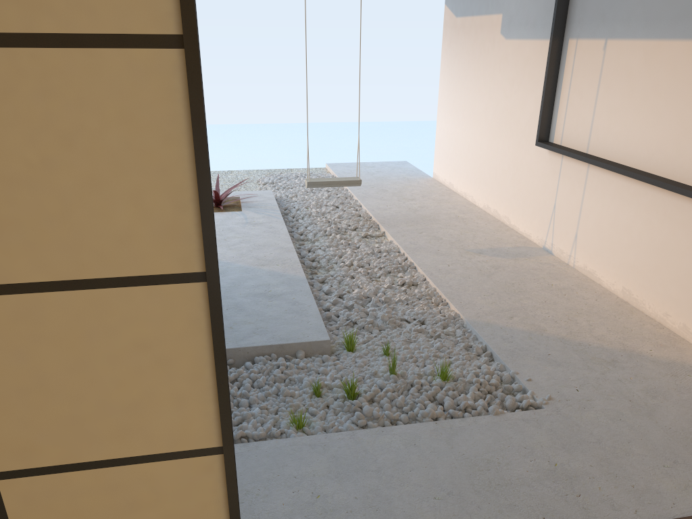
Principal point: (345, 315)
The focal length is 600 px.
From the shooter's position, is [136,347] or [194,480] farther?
[194,480]

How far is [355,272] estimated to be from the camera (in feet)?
13.7

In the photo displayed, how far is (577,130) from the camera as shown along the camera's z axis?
403 centimetres

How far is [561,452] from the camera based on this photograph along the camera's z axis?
234 centimetres

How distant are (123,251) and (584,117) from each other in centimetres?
393

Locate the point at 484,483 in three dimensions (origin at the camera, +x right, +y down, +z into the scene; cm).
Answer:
(50, 61, 217)

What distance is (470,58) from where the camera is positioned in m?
5.65

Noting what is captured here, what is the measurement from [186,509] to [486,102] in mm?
5265

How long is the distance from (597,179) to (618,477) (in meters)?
2.33

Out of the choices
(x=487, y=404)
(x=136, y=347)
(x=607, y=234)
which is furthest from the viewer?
(x=607, y=234)

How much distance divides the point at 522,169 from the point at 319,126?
11.9m

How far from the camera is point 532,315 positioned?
11.4 feet

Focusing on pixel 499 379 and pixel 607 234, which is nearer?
pixel 499 379

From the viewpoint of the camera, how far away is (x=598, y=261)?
3.94 m

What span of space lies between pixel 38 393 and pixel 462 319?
2.94 metres

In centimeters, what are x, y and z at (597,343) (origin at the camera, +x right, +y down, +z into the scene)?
(134, 15, 318)

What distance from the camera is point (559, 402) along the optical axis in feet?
8.73

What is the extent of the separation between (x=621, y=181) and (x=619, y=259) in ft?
1.56

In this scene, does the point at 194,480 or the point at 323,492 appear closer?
the point at 194,480

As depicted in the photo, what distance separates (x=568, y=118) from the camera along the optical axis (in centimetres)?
411

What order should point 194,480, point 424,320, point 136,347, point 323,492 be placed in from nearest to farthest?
1. point 136,347
2. point 194,480
3. point 323,492
4. point 424,320

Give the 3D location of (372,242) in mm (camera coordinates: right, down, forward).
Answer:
(212, -599, 4857)

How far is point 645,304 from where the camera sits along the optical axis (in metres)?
3.53
